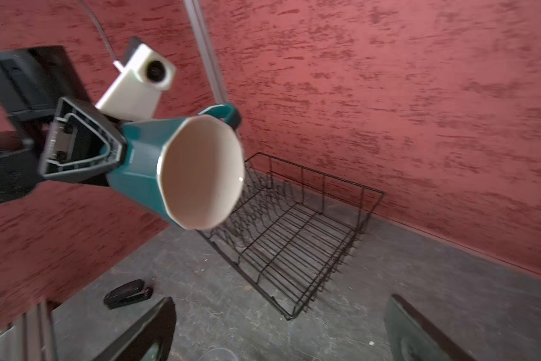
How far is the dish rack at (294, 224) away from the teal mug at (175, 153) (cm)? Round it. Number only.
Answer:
52
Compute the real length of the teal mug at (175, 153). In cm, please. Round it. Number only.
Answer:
11
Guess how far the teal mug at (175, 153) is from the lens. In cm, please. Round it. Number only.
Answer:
14
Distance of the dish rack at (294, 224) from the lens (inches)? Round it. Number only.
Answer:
25
